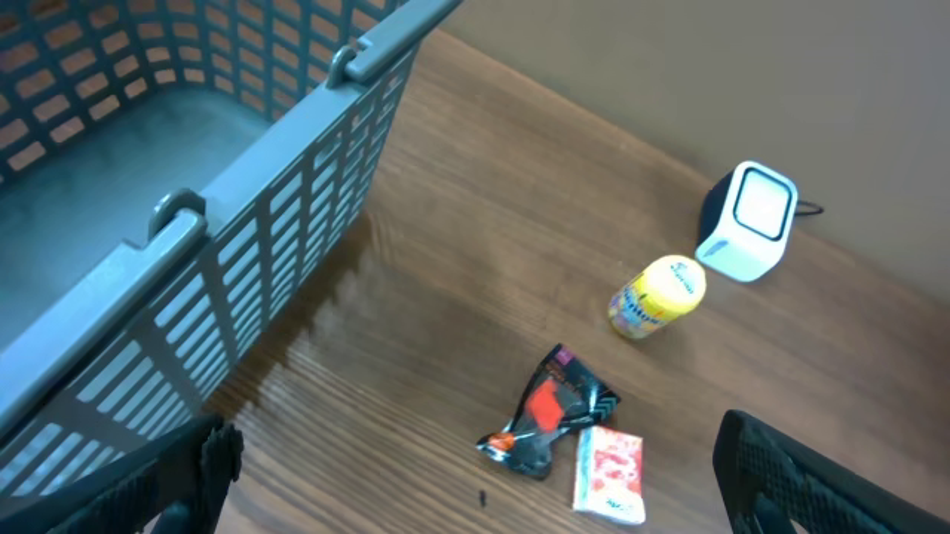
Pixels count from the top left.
The separation between the fingertips and the can at column 661, row 295 measures 401 mm.
